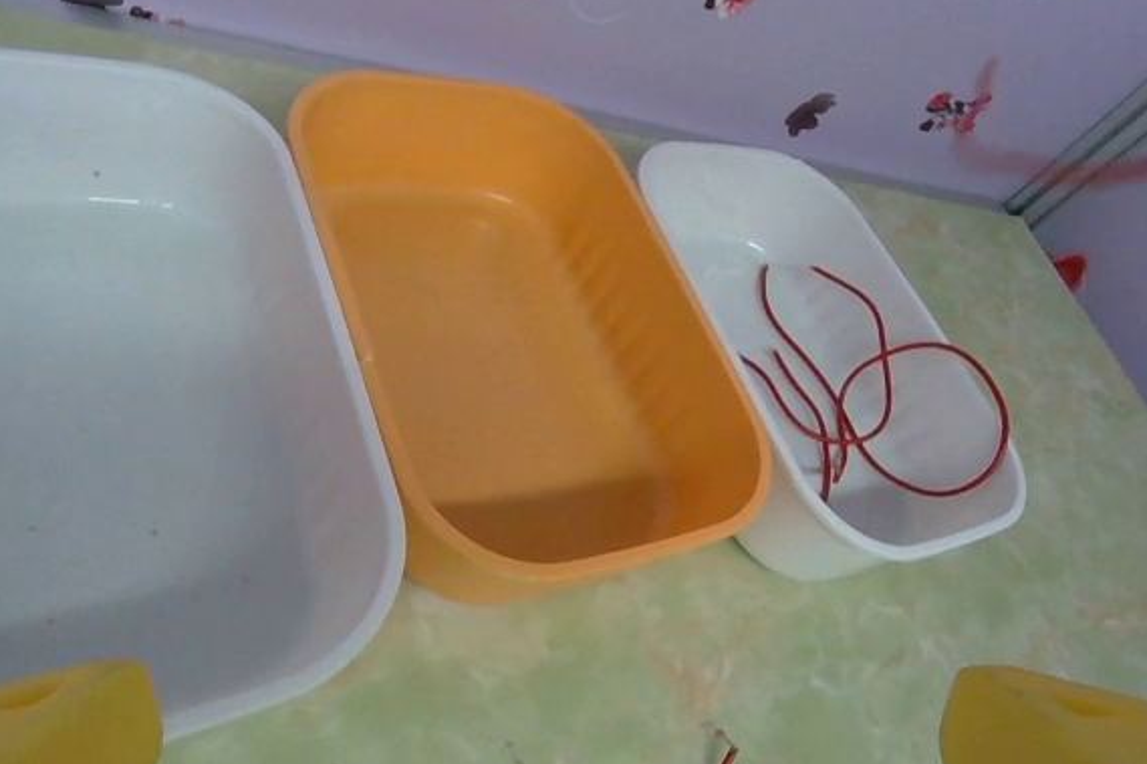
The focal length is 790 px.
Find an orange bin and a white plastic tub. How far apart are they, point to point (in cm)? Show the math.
Orange bin: pixel (573, 434), depth ≈ 37.1 cm
White plastic tub: pixel (144, 474), depth ≈ 28.2 cm
Difference in the image plane ≈ 15.8 cm
Depth difference = 37.1 - 28.2 = 8.9 cm
Straight-line distance = √(difference in the image plane² + depth difference²) = √(15.8² + 8.9²) = 18.1 cm
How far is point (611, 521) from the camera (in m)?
0.353
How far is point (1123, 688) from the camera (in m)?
0.441
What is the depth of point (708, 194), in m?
0.468
